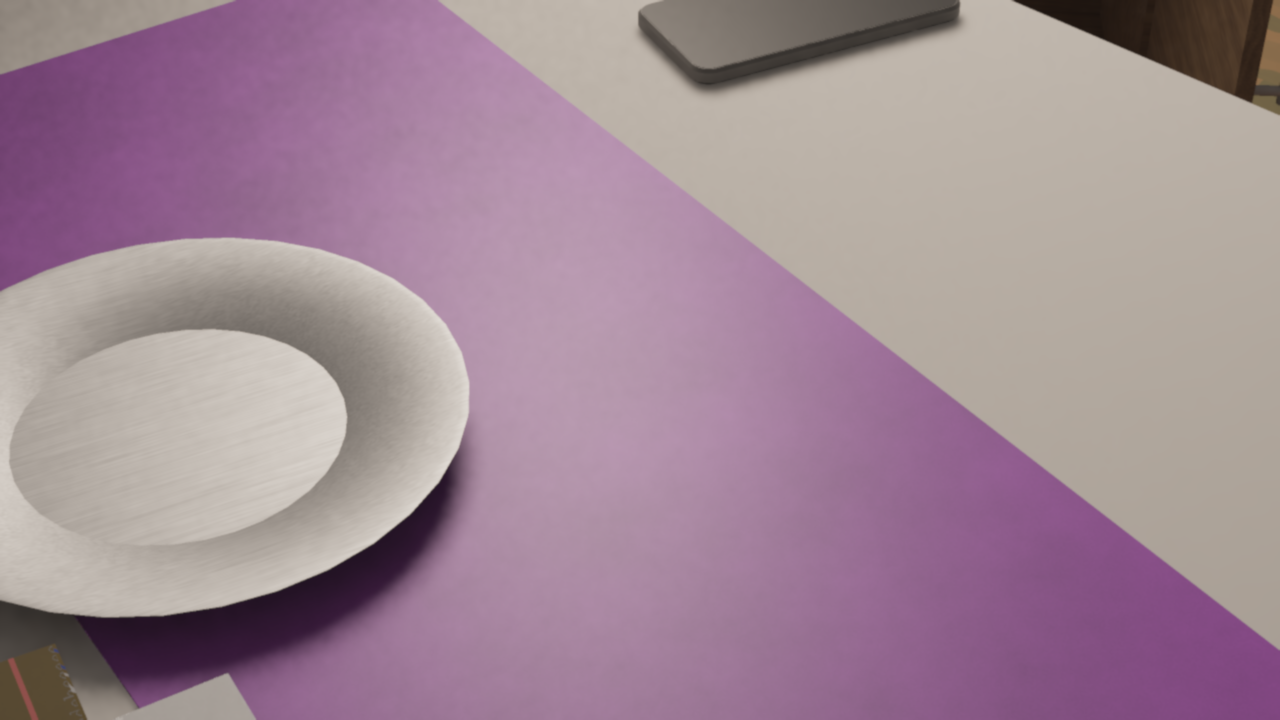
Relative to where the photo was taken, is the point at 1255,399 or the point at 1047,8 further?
the point at 1047,8

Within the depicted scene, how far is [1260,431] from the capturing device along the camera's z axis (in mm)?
785

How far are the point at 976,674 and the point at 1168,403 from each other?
164 millimetres

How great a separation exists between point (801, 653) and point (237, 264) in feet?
0.948

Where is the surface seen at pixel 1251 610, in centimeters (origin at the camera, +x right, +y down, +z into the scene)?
(20.3, 8.3, 71.3)

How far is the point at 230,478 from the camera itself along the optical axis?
2.484 feet

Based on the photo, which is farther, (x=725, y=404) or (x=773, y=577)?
(x=725, y=404)

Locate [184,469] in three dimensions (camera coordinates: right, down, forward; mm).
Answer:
(-162, 39, 761)

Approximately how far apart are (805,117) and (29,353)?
35.3 cm

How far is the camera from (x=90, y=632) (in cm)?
70.4

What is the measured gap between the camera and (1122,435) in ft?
2.570

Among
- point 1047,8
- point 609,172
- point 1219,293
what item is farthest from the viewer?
point 1047,8

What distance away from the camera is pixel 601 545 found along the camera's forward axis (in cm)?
73.6

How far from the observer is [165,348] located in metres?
0.816

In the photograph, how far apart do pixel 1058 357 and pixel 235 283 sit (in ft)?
1.047

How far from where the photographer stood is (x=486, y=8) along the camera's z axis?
103.2cm

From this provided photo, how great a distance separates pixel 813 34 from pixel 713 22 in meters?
0.047

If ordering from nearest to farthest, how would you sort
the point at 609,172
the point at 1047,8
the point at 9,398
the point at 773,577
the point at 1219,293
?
the point at 773,577
the point at 9,398
the point at 1219,293
the point at 609,172
the point at 1047,8

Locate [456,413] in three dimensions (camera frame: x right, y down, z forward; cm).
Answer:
(-6.6, 1.9, 76.8)

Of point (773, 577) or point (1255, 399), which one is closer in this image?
point (773, 577)

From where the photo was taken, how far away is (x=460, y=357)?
2.602ft

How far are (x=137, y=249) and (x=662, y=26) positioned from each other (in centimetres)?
28.3

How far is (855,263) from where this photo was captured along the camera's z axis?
2.846 ft
